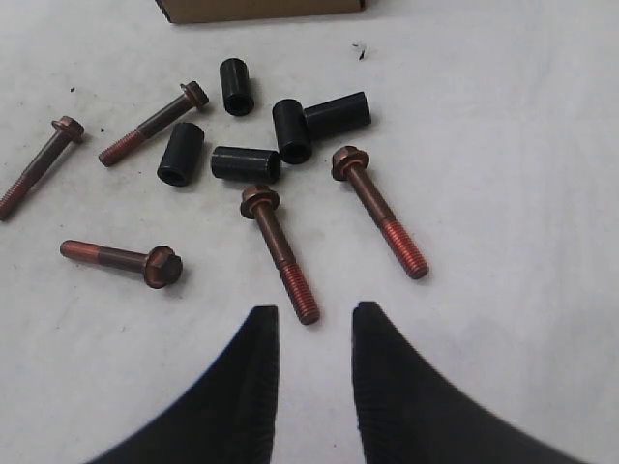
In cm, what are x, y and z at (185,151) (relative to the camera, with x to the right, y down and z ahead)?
(-7.0, -3.3, 26.0)

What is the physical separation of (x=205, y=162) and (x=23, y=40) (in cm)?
24.5

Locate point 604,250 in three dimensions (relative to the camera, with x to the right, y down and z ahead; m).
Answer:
(0.117, 0.016, 0.192)

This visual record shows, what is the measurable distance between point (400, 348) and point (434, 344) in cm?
9.5

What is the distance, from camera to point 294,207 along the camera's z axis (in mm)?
239

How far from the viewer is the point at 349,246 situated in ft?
0.719

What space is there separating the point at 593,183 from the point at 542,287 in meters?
0.057

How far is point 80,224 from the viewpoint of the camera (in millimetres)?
266

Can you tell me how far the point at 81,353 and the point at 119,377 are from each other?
1.01 inches

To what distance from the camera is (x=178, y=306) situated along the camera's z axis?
0.729 feet

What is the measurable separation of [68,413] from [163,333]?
50 millimetres

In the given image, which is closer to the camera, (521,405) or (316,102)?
(521,405)

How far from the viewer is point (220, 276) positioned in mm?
226

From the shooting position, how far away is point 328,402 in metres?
0.183

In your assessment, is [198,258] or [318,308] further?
[198,258]

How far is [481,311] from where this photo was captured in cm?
19.0

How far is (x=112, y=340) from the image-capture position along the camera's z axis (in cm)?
22.0

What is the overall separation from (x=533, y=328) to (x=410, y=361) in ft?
0.360

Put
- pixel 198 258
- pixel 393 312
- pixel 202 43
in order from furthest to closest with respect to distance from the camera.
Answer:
1. pixel 202 43
2. pixel 198 258
3. pixel 393 312

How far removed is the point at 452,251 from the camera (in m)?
0.206

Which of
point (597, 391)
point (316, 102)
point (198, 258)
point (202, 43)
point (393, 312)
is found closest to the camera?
point (597, 391)

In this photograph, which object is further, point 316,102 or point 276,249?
point 316,102

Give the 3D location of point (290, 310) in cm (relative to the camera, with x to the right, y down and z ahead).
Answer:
(-1.0, 4.3, 20.8)
